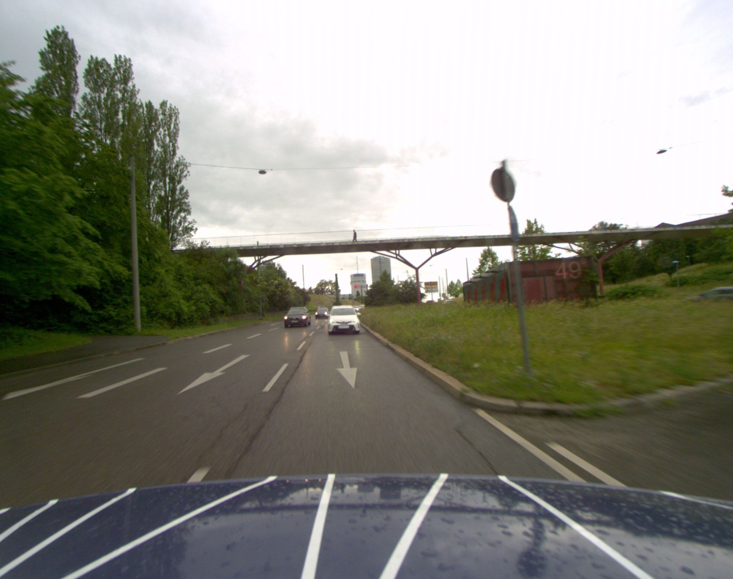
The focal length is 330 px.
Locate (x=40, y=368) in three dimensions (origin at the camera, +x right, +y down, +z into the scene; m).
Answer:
(-9.62, 2.30, 8.72)

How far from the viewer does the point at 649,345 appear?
871 centimetres

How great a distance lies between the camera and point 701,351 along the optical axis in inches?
318

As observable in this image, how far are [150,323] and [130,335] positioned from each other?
1979 millimetres

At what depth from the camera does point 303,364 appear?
9.59m

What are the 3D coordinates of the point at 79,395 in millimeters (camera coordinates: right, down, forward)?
(-5912, 2168, 6147)

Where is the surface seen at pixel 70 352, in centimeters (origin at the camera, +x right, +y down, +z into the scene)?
(-1137, 242, 1154)

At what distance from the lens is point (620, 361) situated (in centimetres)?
776

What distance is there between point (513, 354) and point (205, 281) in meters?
25.7

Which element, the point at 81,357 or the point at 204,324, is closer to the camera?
the point at 81,357

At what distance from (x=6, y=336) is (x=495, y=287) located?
2511cm

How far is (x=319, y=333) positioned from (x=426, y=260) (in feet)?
69.7

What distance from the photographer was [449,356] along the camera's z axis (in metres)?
8.33

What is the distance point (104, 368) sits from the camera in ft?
30.1

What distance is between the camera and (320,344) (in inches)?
565

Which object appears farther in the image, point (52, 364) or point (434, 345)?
point (52, 364)

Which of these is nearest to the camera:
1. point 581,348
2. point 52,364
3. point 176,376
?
point 176,376

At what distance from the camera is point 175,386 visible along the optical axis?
695 centimetres

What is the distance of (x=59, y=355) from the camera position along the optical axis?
11.0m

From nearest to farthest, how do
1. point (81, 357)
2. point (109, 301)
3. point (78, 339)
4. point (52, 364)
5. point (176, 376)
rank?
point (176, 376) < point (52, 364) < point (81, 357) < point (78, 339) < point (109, 301)

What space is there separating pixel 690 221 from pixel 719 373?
42.1 metres

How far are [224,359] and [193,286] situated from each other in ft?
59.5

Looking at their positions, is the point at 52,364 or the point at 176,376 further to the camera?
the point at 52,364
